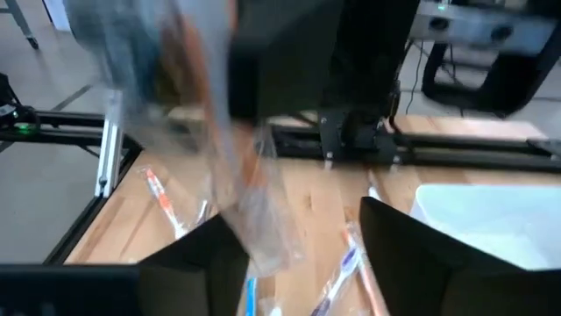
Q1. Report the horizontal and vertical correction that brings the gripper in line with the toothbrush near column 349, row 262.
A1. right 6.7 centimeters, then down 16.8 centimeters

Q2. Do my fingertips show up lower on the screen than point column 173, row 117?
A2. yes

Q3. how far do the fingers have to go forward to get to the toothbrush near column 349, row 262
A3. roughly 16.5 centimeters

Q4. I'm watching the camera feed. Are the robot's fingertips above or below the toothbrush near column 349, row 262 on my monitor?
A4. above

